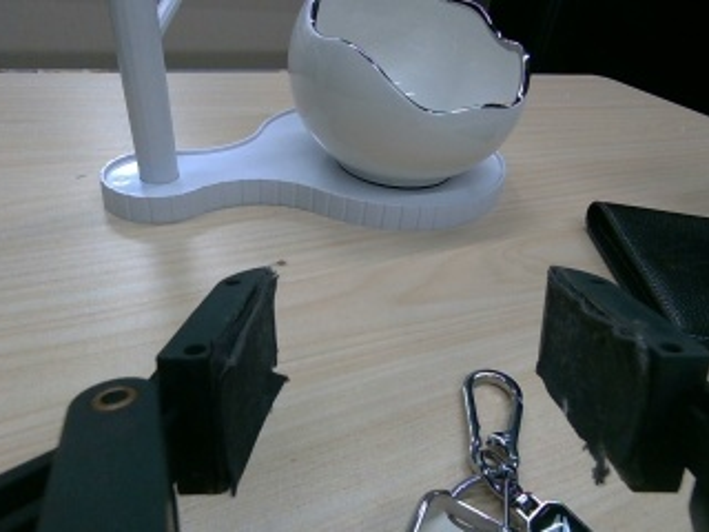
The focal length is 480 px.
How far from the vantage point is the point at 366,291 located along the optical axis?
0.23 m

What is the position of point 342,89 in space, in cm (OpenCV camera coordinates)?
(-0.6, -8.6, 23.5)

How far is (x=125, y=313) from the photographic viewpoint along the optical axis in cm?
19.5

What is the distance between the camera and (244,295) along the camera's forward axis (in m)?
0.09

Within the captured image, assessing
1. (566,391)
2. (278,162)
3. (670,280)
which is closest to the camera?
(566,391)

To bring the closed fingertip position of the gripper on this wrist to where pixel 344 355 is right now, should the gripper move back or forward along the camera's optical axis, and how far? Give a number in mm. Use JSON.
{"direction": "forward", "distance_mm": 78}

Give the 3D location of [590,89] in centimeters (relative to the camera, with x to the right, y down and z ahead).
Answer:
(30.8, -23.0, 61.3)

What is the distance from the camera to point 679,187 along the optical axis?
14.83 inches

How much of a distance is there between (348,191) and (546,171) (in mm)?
184

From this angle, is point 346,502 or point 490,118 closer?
point 346,502

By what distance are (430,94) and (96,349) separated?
0.25m

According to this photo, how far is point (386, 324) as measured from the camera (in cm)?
20.8

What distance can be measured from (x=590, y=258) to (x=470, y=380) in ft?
0.45

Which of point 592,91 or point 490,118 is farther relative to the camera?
point 592,91

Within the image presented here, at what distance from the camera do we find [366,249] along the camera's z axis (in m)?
0.25

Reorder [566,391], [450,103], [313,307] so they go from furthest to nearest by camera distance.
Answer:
[450,103] > [313,307] > [566,391]

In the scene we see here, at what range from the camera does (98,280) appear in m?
0.21

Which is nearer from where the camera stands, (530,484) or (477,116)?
(530,484)

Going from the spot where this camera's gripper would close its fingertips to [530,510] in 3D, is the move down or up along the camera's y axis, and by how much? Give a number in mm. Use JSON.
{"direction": "down", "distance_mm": 64}

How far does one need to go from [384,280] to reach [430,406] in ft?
0.24

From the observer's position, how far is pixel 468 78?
0.31m

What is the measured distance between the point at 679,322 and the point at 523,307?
0.219 feet

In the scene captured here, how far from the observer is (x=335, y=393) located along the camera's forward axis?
17.5 cm

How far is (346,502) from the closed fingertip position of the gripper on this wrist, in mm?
71

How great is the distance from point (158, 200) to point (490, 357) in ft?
0.58

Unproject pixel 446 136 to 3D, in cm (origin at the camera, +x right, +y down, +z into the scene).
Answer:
(4.6, -6.5, 23.9)

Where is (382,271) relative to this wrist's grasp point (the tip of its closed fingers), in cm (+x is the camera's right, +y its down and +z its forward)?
(0.0, -0.5, 12.6)
